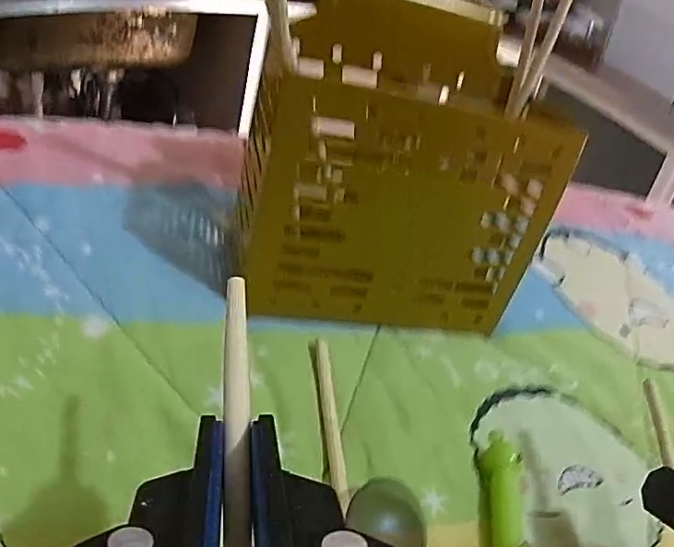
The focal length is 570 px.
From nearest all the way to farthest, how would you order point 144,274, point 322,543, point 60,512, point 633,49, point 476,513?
point 322,543
point 60,512
point 476,513
point 144,274
point 633,49

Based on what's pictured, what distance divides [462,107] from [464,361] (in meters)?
0.133

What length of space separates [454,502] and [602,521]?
8.3cm

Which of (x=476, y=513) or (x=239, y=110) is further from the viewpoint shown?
(x=239, y=110)

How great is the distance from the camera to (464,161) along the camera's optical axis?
25.3 centimetres

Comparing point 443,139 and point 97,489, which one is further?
point 443,139

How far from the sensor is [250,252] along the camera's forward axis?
0.264 m

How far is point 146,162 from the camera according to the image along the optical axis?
361 millimetres

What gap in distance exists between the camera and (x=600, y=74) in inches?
59.84

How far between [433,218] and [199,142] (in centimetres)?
20.9

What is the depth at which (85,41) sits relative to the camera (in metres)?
0.919

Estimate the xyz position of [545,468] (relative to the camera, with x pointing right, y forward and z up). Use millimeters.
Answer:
(103, 249, -90)

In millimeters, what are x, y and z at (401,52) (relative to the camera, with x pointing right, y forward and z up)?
(38, 290, 118)

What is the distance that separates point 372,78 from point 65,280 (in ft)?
0.632

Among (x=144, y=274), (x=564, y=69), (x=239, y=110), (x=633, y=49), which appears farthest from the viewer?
(x=633, y=49)

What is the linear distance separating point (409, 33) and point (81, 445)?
0.833 feet

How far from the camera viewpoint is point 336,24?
0.897 ft

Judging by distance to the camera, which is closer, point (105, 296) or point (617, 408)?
point (105, 296)

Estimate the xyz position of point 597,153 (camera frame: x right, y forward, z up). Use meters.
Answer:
(0.748, 1.472, 0.337)

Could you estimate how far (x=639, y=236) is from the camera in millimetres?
489

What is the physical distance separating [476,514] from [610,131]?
147.3 centimetres

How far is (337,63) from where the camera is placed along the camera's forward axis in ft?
0.938

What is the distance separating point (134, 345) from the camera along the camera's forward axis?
24.3 cm
